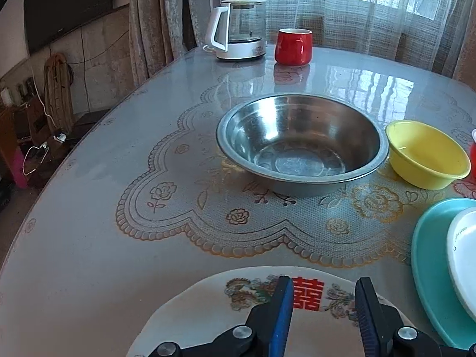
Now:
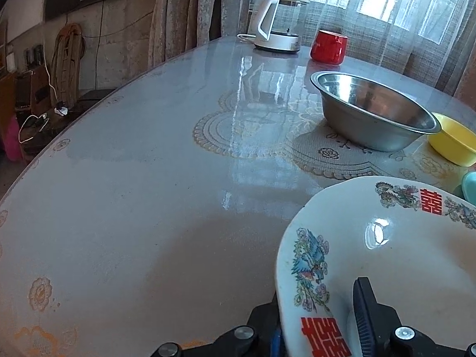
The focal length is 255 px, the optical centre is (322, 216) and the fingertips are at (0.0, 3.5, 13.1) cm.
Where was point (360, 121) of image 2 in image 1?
[262, 177]
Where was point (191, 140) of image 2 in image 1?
[114, 220]
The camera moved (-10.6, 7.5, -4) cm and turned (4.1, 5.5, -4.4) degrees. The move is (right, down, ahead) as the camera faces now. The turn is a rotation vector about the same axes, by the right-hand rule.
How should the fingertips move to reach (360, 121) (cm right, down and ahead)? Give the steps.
Same point in image 1: (262, 177)
Lens distortion: small
Corrected for the turn = (262, 177) rotated by (-4.1, -5.5, 4.4) degrees = (239, 189)
Parallax in x = 239 − 360 = -121 px
Pixels from centre = 239 − 322 = -83 px
Depth = (focal length × move right − pixels from centre × move ahead) / parallax = (255 × (-10.6) − (-83) × (-4)) / (-121) = (-2703 − 332) / (-121) = -3035 / (-121) = 25.1 cm
Right of the camera ≈ 3.9 cm
Down from the camera ≈ -9.9 cm
From the fingertips = (right, down, depth) − fingertips = (3.9, -9.9, 25.1) − (0.0, 3.5, 13.1) = (3.9, -13.4, 12.0) cm
Would closing now pinch that exact spot? no
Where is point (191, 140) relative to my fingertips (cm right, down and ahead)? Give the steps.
Same point in image 1: (114, 220)
Lens distortion: too large to triangulate
Estimated depth ≈ 21.9 cm
Right of the camera ≈ -12.9 cm
Down from the camera ≈ -7.6 cm
From the fingertips = (right, down, depth) − fingertips = (-12.9, -7.6, 21.9) − (0.0, 3.5, 13.1) = (-12.9, -11.1, 8.8) cm
Would closing now pinch that exact spot? no
